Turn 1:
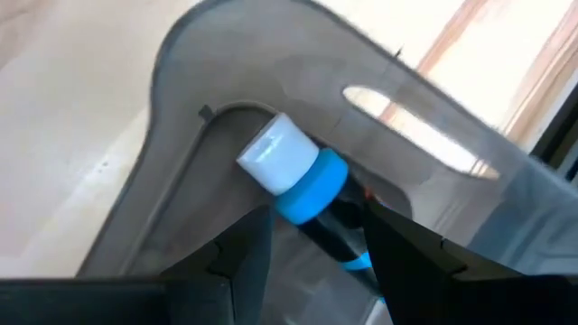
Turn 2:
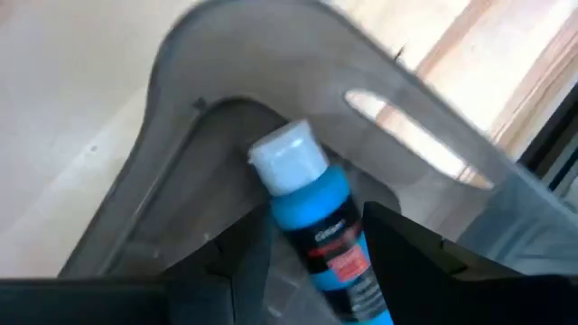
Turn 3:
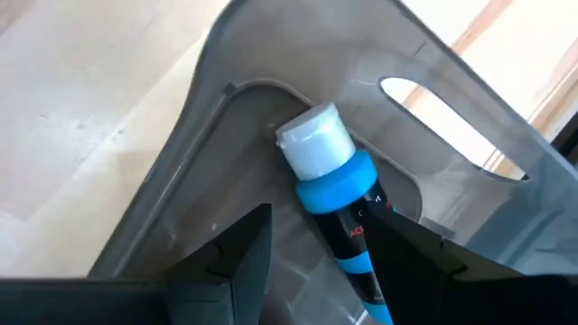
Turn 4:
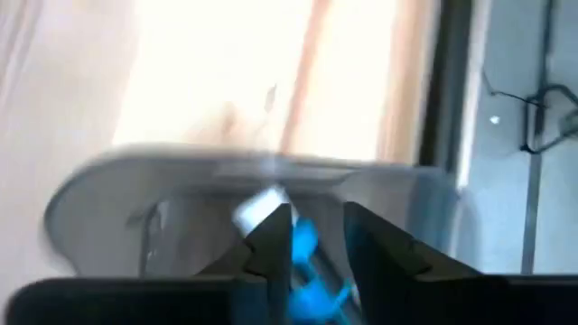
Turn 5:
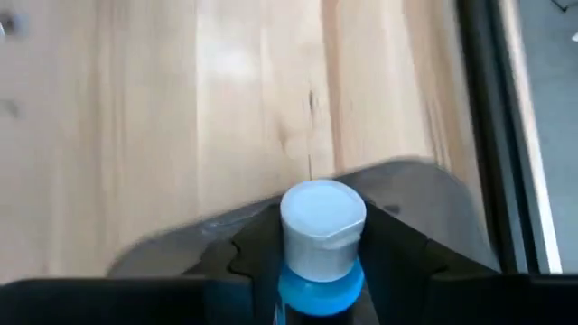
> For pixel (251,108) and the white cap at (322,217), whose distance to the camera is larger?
Pixel (251,108).
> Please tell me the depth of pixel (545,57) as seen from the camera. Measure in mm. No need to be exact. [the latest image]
1104mm.
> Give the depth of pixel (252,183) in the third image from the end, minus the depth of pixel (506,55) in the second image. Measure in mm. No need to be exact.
-40mm.
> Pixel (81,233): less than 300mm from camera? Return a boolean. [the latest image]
True
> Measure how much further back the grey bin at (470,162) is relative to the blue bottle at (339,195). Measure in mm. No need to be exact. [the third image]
52mm.
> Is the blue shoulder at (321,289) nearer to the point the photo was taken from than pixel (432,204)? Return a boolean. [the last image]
True
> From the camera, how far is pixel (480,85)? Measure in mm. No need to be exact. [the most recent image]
193mm.
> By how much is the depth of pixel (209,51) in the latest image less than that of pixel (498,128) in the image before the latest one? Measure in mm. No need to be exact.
1124mm.
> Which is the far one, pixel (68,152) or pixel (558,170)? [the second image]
Pixel (558,170).
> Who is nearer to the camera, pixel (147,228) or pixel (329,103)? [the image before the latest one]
Pixel (147,228).
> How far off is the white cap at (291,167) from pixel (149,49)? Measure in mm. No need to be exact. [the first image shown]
78mm.
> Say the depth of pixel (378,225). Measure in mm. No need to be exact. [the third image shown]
89mm.
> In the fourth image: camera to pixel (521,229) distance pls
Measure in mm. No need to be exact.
1311mm.
